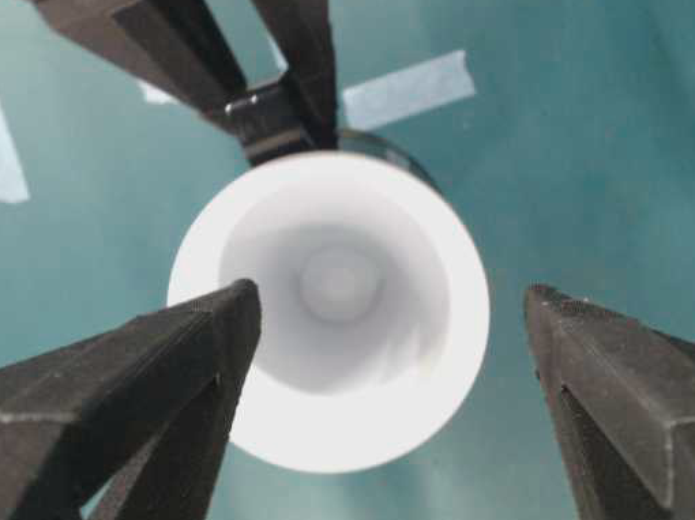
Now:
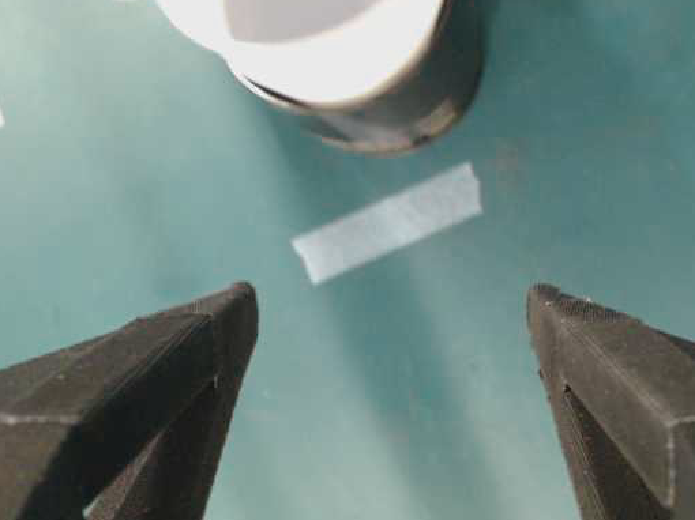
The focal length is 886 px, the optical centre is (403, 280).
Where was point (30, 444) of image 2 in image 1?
on the gripper
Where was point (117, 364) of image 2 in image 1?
on the gripper
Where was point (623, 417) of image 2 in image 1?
on the gripper
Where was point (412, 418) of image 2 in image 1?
[378, 500]
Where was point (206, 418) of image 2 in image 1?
on the gripper
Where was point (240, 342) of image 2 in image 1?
on the gripper
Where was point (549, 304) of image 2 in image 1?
on the gripper
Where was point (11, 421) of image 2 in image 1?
on the gripper
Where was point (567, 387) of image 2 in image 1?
on the gripper
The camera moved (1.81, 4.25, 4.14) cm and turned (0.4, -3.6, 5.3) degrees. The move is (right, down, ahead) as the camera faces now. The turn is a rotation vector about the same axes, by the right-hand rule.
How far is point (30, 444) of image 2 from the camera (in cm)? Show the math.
Same point in image 1: it moves with the camera, so can't triangulate
Estimated depth ≈ 8.4 cm
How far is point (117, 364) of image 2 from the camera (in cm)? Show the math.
Same point in image 1: it moves with the camera, so can't triangulate
Estimated depth ≈ 10.7 cm
